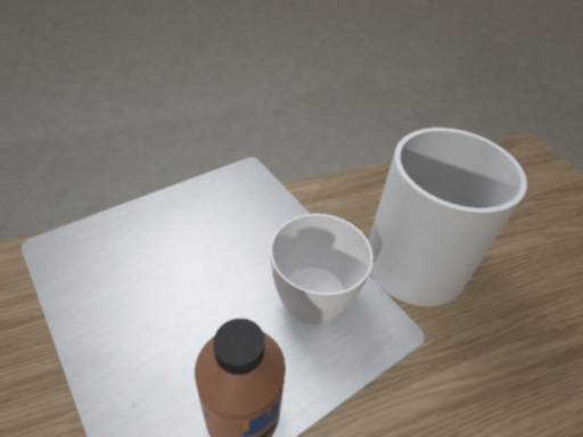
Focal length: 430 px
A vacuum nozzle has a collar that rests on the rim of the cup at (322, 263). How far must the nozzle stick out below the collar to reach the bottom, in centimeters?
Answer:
6.4
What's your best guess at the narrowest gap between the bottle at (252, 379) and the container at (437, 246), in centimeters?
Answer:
14.7
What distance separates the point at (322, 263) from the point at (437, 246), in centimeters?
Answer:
11.8
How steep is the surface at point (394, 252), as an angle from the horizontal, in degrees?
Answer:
90
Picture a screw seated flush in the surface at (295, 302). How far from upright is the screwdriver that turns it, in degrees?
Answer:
81
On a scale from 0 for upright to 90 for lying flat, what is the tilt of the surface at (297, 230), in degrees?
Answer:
5
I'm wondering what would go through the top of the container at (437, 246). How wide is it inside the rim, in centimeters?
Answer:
9.9
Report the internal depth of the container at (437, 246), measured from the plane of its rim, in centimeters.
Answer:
13.0
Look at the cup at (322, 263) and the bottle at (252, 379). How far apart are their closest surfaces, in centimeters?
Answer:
5.1
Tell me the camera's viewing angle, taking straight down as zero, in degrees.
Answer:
43
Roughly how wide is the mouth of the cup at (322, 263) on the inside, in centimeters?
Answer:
8.4
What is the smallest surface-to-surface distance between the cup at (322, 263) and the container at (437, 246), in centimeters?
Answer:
2.3
